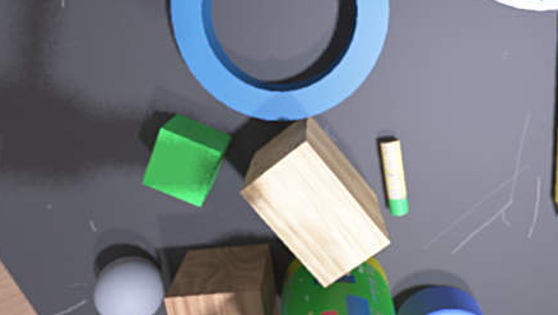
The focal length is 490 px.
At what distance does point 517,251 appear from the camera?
0.293 meters

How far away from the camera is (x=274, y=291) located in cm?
30.7

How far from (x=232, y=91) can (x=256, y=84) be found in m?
0.014

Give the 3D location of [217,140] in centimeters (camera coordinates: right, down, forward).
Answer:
(-3.3, -0.9, 26.6)

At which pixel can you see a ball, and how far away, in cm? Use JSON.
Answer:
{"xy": [129, 291], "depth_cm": 27.8}

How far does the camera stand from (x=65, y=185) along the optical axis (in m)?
0.300

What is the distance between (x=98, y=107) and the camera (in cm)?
28.3

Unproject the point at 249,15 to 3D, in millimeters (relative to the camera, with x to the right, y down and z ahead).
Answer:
(-16, -75, 261)

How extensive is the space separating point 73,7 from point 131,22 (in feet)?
0.105

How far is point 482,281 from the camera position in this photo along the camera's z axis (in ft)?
0.986

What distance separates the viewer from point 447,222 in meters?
0.290

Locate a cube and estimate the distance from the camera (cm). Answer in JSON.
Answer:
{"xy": [186, 158], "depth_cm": 25.4}

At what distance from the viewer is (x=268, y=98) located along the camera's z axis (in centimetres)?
25.0

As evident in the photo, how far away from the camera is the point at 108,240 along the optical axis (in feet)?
1.016

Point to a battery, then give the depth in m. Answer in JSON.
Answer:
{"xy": [394, 176], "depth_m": 0.272}

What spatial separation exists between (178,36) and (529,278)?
25.1 centimetres

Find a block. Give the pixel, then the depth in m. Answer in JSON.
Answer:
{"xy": [315, 200], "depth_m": 0.227}

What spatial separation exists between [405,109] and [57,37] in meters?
0.195
